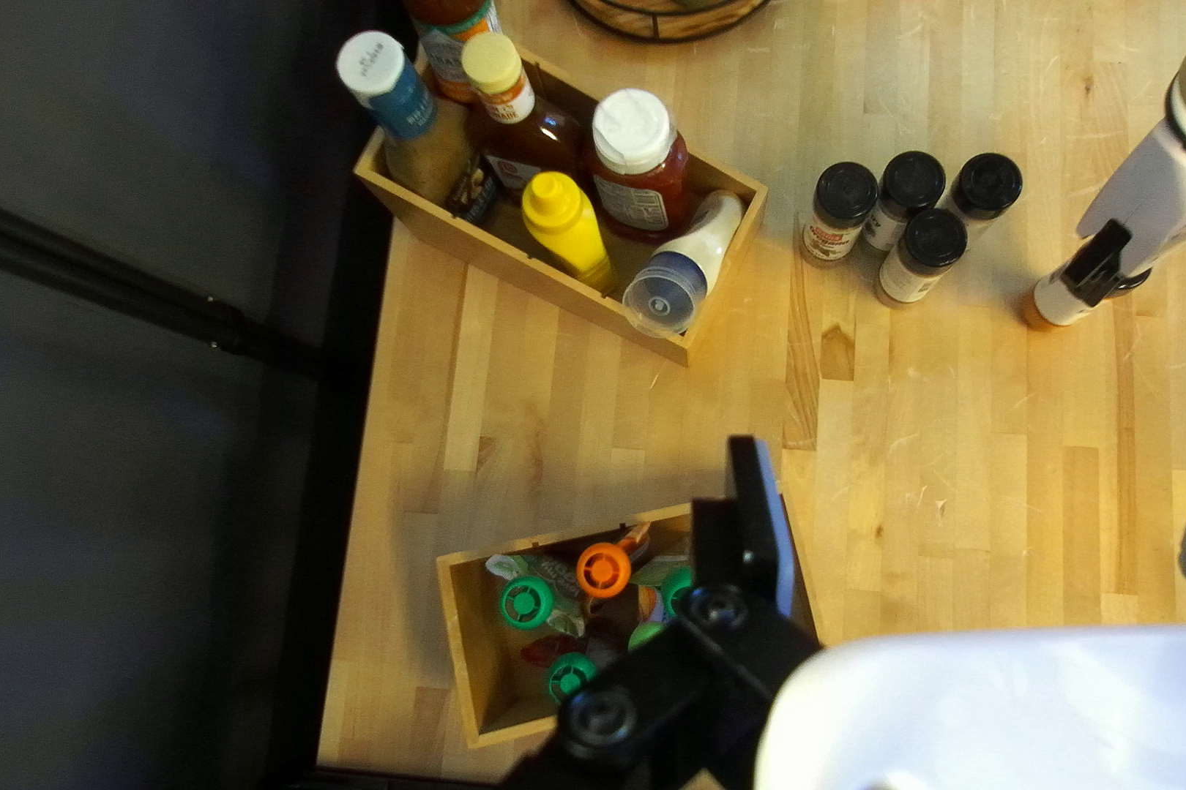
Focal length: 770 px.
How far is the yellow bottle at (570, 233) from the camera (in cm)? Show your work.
True span ≈ 4.0 cm
Edges: (551, 251), (594, 213)
Span in pixels = √((594 - 551)² + (251 - 213)²) = 57 px
Distance from the camera = focal length · true span / span in pixels = 770 · 4.0 / 57 = 54.0 cm
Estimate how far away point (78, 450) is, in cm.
56.3
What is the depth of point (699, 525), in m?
0.131
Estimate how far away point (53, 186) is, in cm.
54.1
